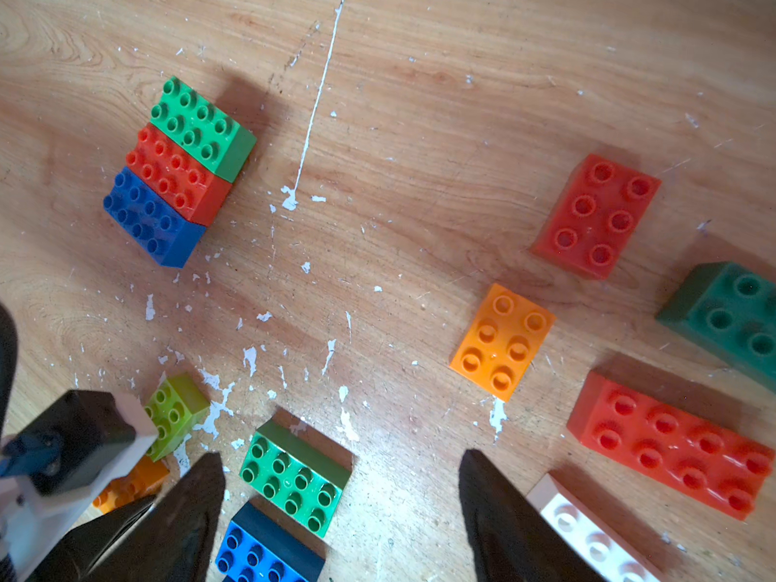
Q1. To move the lime brick at <176, 409> onto the spot of the orange brick at <512, 324> by the shortest path, which way does it go in the image, right or left?
A1. right

Q2. Looking through the wrist camera, on which side of the gripper would you find the lime brick at <176, 409>: right or left?
A2. left

Q3. If the orange brick at <512, 324> slid into the small blue lego brick at <153, 223>, which way would the small blue lego brick at <153, 223> get knocked from the camera's view, left or right?
A3. left

Q4. Panning which way, right or left, would be sensible if you want the dark green brick at <218, 142> centred in the shot?
A4. left

Q5. Moving sideways, through which edge could the dark green brick at <218, 142> leave the frame only after the longer trip: right or left?
A5. right

